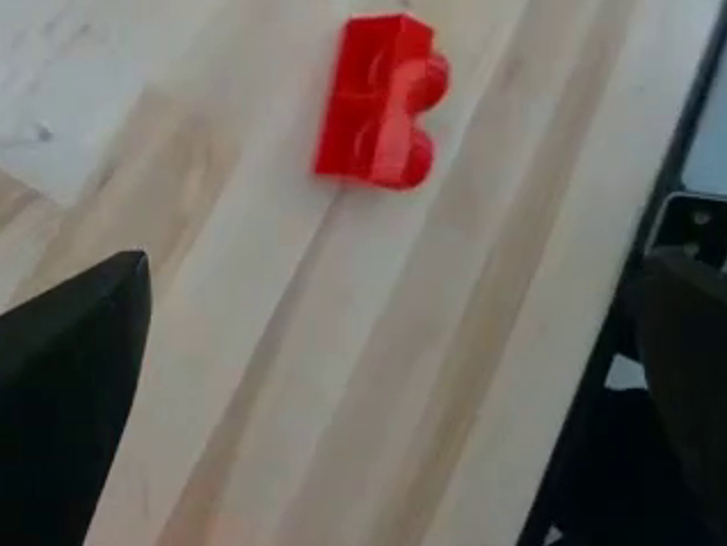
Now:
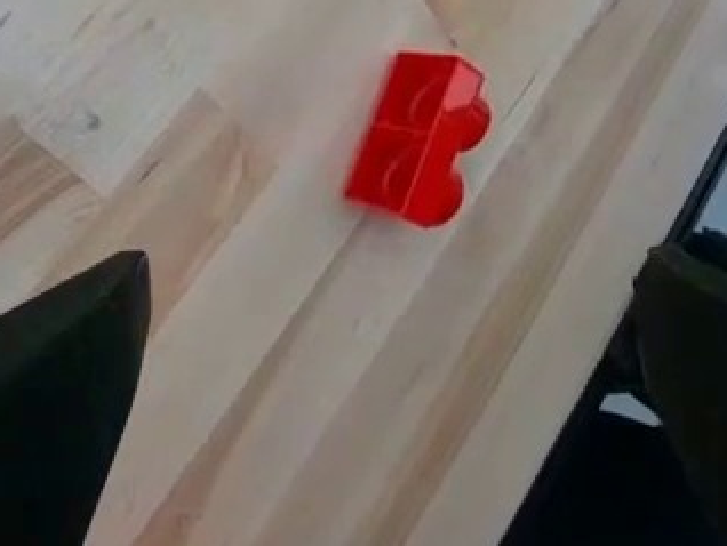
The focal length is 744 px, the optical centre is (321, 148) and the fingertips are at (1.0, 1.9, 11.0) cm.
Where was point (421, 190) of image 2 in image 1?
[390, 154]
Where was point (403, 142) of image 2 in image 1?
[367, 109]
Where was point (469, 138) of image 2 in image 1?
[431, 95]
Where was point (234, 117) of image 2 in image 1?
[188, 109]
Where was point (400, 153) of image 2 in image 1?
[366, 120]
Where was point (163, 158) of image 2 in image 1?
[121, 161]
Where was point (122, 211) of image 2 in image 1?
[87, 219]
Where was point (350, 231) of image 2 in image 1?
[327, 206]
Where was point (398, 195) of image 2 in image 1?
[368, 162]
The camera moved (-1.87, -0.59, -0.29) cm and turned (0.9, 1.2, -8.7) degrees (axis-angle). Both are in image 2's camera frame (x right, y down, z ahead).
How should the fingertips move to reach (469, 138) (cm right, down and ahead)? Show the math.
In image 1: (431, 95)
Lens distortion: small
With the camera's turn undone = (431, 95) rotated by (-0.9, -1.2, 8.7) degrees = (421, 123)
Parallax in x = 421 − 469 = -48 px
Pixels from centre = 421 − 321 = 100 px
Depth = (focal length × move right − pixels from centre × move ahead) ÷ parallax = (744 × (-1.87) − 100 × (-0.29)) ÷ (-48) = (-1391.28 − (-29)) ÷ (-48) = -1362.28 ÷ (-48) = 28.4 cm
Right of the camera = (x − centre x) × depth ÷ focal length = (469 − 321) × 28.4 ÷ 744 = 5.6 cm
Down from the camera = (y − centre y) × depth ÷ focal length = (138 − 148) × 28.4 ÷ 744 = -0.4 cm
Offset = (right, down, depth) − fingertips = (5.6, -0.4, 28.4) − (1.0, 1.9, 11.0) = (4.6, -2.3, 17.4) cm
Would closing now pinch that exact spot? no
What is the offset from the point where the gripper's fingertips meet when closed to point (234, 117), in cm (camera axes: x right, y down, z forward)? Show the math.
In image 1: (188, 109)
Lens distortion: small
With the camera's turn undone = (188, 109) rotated by (-0.9, -1.2, 8.7) degrees = (179, 100)
Parallax in x = 179 − 234 = -55 px
Pixels from centre = 179 − 321 = -142 px
Depth = (focal length × move right − pixels from centre × move ahead) ÷ parallax = (744 × (-1.87) − (-142) × (-0.29)) ÷ (-55) = (-1391.28 − 41.18) ÷ (-55) = -1432.46 ÷ (-55) = 26.0 cm
Right of the camera = (x − centre x) × depth ÷ focal length = (234 − 321) × 26.0 ÷ 744 = -3.0 cm
Down from the camera = (y − centre y) × depth ÷ focal length = (117 − 148) × 26.0 ÷ 744 = -1.1 cm
Offset = (right, down, depth) − fingertips = (-3.0, -1.1, 26.0) − (1.0, 1.9, 11.0) = (-4.0, -3.0, 15.0) cm
Would closing now pinch that exact spot? no
